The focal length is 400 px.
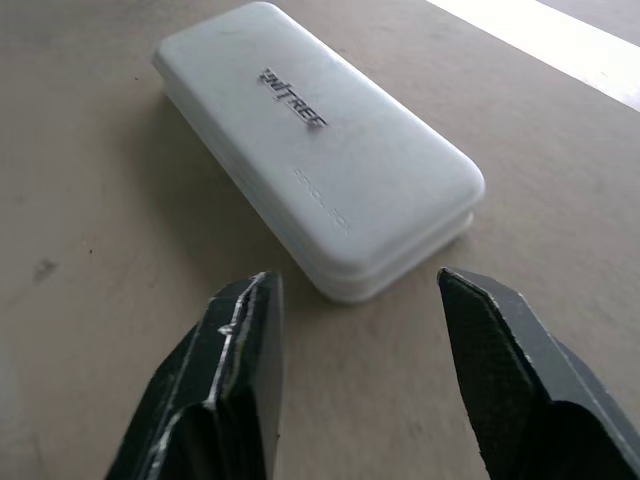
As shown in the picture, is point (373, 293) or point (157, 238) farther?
point (157, 238)

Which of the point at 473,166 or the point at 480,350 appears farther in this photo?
the point at 473,166

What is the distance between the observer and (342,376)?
15.2 centimetres

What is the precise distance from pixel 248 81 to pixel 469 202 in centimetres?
11.7

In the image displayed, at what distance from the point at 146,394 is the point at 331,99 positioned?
0.489 feet

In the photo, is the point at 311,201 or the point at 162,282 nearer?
the point at 311,201

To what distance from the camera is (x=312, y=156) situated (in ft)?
0.52

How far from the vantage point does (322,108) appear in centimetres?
17.3

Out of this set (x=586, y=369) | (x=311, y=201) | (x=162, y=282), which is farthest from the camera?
(x=162, y=282)

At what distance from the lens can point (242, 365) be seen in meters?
0.06

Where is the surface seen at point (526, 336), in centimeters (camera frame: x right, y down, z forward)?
(3.5, 1.6, 6.5)

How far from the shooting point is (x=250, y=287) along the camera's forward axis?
0.263ft

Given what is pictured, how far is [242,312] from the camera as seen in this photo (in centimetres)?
7.2

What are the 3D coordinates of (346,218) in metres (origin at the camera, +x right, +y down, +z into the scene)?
(0.011, -0.009, 0.146)

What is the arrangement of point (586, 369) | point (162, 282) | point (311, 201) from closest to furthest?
point (586, 369)
point (311, 201)
point (162, 282)

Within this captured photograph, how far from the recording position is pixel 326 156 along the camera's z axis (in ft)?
0.52

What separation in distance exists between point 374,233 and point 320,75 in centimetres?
8.8

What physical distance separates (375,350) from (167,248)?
0.11 m

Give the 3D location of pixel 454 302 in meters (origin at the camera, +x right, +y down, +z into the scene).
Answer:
(0.031, 0.014, 0.089)

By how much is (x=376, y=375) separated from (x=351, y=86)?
127mm

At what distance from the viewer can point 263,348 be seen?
6.8 centimetres

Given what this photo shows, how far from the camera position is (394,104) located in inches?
6.81
